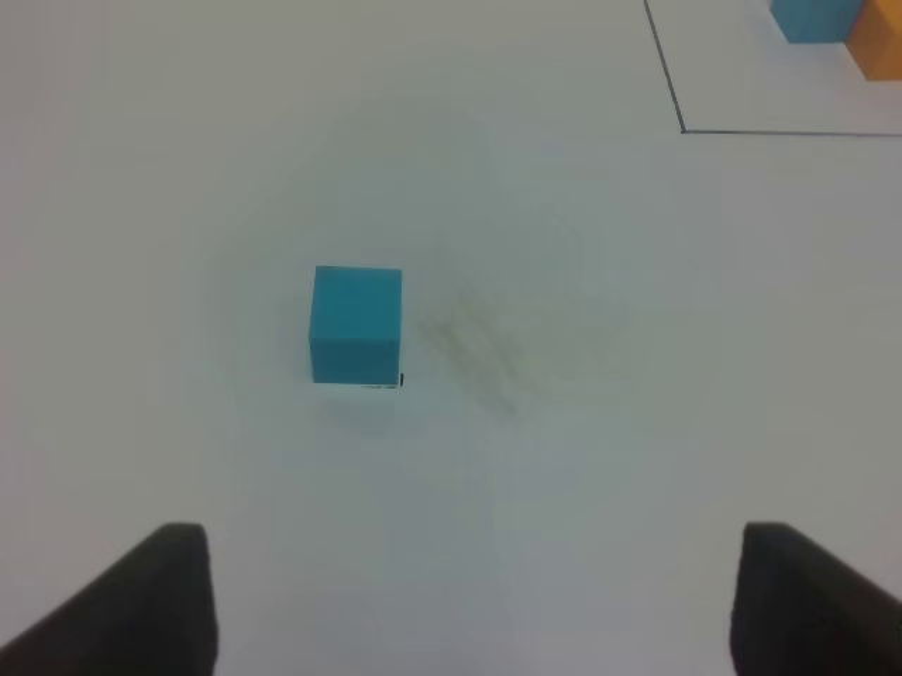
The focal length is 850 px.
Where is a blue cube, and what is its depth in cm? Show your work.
Pixel: (357, 324)
Edges: (356, 268), (356, 385)
Size in pixels = 385 - 268 = 117 px
Real size ≈ 5.5 cm
Distance = focal length * real size / size in pixels = 850 * 5.5 / 117 = 40.0 cm
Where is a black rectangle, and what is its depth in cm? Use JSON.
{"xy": [682, 130], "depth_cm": 51.8}
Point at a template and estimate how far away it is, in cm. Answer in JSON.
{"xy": [830, 21], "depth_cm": 56.5}
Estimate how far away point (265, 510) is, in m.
0.373
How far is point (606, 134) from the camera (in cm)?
51.2
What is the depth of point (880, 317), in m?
0.447
